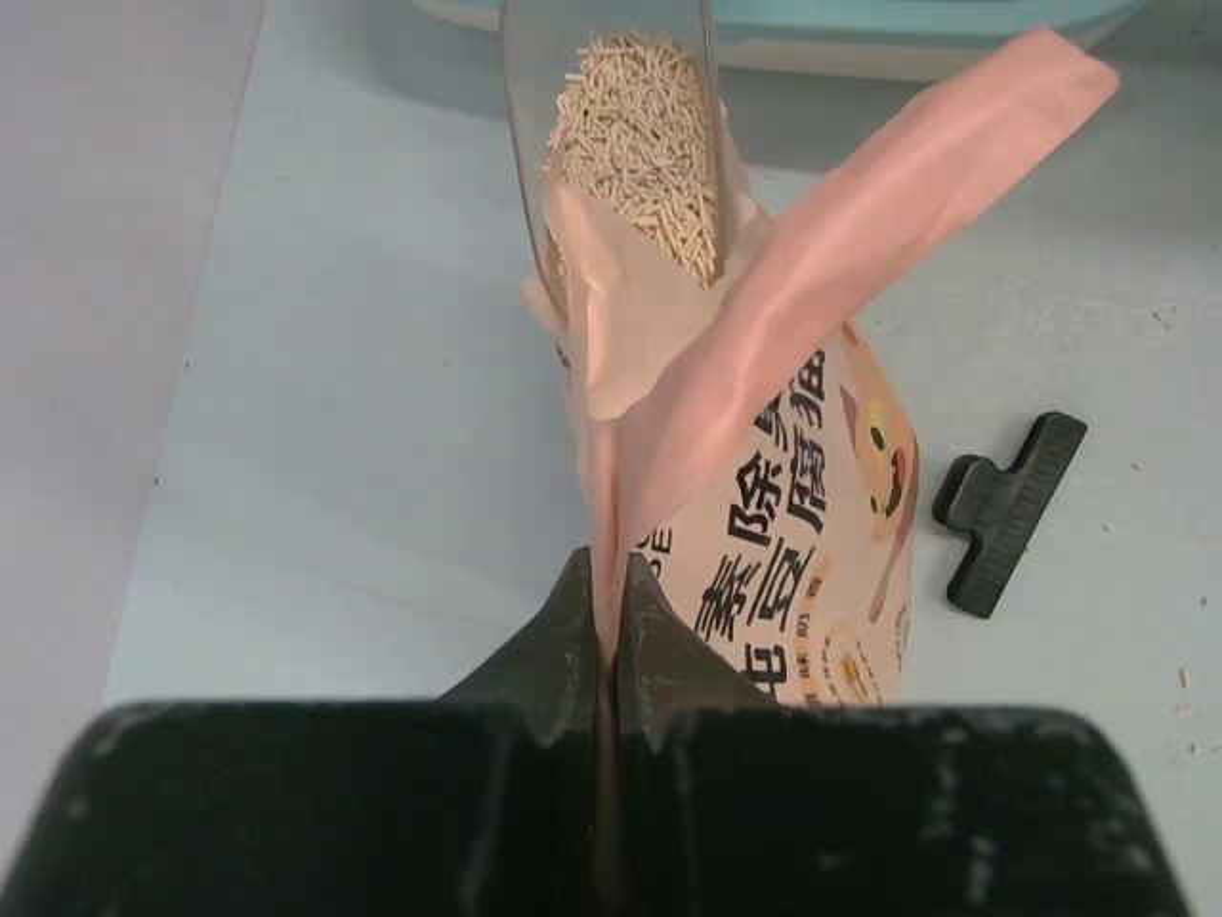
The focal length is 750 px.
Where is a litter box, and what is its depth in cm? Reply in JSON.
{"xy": [884, 39], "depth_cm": 29.2}
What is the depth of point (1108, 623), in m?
0.336
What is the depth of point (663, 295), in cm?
15.4
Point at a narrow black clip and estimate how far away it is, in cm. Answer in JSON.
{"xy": [986, 505], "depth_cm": 34.4}
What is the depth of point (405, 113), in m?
0.490
